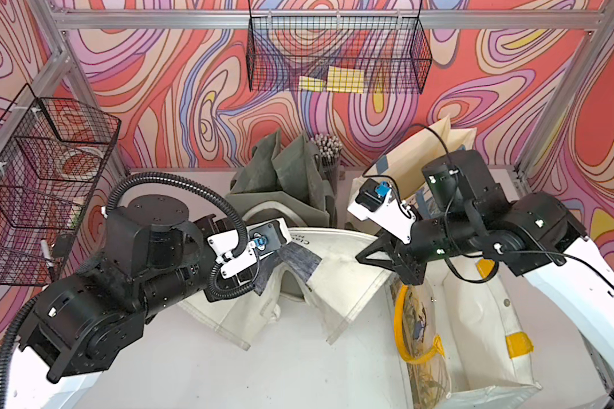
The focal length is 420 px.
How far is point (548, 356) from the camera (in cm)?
66.1
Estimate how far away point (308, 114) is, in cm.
113.7
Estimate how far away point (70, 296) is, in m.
0.387
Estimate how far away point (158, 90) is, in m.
1.071
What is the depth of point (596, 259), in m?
0.439
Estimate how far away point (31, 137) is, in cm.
80.4
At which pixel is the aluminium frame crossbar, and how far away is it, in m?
(255, 21), 0.896 m
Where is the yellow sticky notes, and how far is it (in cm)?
(341, 79), 93.7 cm
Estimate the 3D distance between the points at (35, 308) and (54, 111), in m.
0.732
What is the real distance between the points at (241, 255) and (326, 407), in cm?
53.2
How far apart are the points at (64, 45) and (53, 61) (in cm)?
4.2
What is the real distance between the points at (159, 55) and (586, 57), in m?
0.996
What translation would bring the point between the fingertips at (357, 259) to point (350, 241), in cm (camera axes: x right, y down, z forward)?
-1.3, -2.8, -1.5
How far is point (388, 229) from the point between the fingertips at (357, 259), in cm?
10.6
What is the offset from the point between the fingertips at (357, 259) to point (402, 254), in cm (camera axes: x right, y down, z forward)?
4.6, -1.7, -9.6
